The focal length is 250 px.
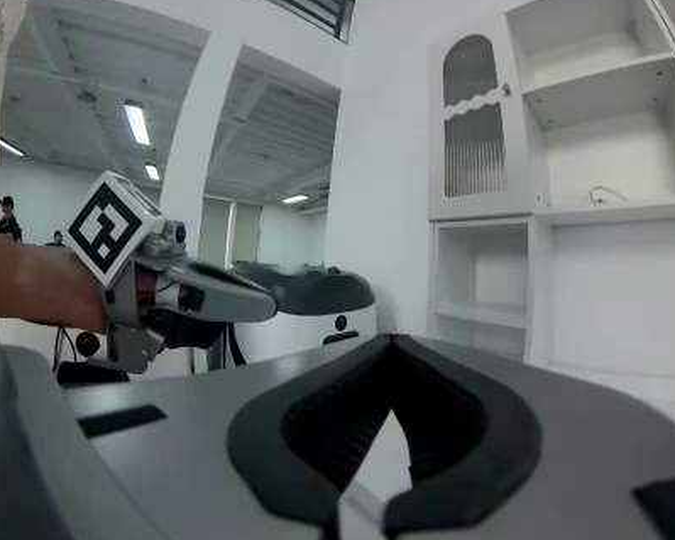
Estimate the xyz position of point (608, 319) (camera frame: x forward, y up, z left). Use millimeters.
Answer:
(465, -179, -703)

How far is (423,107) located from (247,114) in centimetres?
199.4

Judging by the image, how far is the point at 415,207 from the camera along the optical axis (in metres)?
1.05

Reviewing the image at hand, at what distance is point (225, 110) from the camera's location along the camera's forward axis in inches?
94.22

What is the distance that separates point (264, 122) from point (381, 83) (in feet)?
6.43

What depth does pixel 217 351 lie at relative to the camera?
103.2cm

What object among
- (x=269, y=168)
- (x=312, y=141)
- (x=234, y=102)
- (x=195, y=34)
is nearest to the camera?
(x=195, y=34)

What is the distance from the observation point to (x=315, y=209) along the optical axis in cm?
638.8

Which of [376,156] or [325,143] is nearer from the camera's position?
[376,156]

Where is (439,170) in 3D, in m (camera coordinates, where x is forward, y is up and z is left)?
(0.654, 0.282, -0.285)

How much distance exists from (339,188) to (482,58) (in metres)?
1.17

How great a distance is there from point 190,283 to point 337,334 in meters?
0.71

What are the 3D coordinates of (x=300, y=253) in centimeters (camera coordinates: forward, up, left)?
(690.4, 43.0, 98.0)

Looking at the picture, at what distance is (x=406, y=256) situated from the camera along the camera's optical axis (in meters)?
1.10

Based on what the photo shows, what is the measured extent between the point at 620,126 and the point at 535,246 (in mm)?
482

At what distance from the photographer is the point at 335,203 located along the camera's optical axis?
161.3 cm

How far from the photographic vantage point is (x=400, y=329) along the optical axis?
113.7cm

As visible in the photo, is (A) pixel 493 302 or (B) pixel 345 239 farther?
(B) pixel 345 239

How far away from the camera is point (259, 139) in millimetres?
3213

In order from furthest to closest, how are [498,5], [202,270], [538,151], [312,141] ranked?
[312,141], [498,5], [538,151], [202,270]

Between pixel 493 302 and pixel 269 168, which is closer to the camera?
pixel 493 302

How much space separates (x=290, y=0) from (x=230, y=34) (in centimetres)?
90.9

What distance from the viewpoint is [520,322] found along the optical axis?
49.8 centimetres
